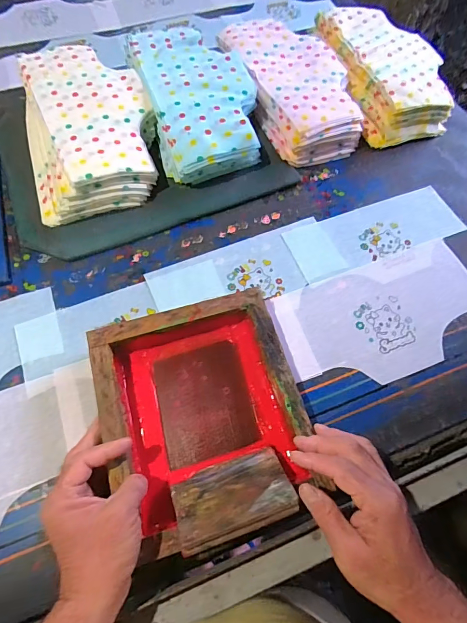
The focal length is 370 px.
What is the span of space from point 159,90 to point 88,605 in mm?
679

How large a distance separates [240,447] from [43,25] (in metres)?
1.039

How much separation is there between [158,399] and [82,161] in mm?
356

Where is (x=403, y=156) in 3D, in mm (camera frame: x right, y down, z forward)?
(319, -290, 697)

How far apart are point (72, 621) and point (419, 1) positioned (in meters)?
2.305

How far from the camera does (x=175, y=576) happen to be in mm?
389

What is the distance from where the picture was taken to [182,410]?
465mm

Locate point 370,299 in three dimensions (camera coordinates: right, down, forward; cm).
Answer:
(19.9, -1.7, 54.1)

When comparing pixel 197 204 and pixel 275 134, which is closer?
pixel 197 204

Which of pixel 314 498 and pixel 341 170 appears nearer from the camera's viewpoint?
pixel 314 498

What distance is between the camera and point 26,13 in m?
0.879

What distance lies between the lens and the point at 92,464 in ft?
1.195

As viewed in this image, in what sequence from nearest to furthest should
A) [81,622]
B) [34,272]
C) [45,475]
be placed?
[81,622] < [45,475] < [34,272]

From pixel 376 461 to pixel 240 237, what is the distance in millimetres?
373

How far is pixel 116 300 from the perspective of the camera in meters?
0.530

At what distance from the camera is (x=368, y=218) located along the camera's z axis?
0.610 metres

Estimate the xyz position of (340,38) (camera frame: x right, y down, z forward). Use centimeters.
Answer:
(21.6, -54.8, 74.7)

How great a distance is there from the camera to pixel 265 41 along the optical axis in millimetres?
719

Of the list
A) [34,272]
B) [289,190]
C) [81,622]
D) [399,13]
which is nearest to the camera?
[81,622]

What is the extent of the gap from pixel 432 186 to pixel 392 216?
109 millimetres

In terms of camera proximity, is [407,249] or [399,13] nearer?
[407,249]

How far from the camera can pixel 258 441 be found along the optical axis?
453 mm

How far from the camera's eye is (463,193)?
653mm
